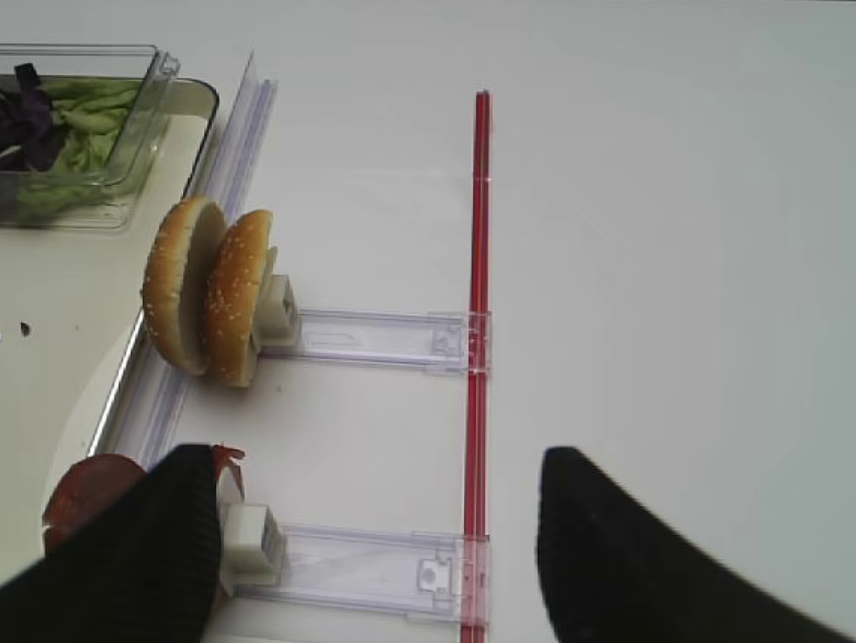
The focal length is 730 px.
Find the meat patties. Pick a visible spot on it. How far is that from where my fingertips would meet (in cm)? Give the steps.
Where the fingertips would meet: pixel (378, 501), depth: about 11.9 cm
Meat patties: pixel (98, 493), depth: about 31.0 cm
Forward = object depth - fingertip depth = 31.0 - 11.9 = 19.1 cm
Right of the fingertips: about -11.8 cm
Down from the fingertips: about 4.9 cm
Straight-line distance = sqrt(forward^2 + right^2 + down^2) = sqrt(19.1^2 + (-11.8)^2 + 4.9^2) = 23.0 cm
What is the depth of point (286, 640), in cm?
32.0
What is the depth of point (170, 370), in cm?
40.7
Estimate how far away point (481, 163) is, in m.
0.504
